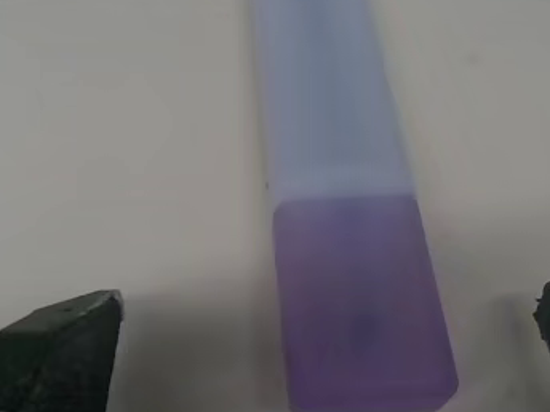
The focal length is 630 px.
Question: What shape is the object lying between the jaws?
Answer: It is long and straight, with rounded corners at its near end.

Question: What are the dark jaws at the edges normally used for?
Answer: Gripping and holding objects

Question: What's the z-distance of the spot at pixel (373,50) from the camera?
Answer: About 14.5 centimeters

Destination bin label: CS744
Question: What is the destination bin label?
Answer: The destination bin label is CS744.

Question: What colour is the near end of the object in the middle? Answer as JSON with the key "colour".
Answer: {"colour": "purple"}

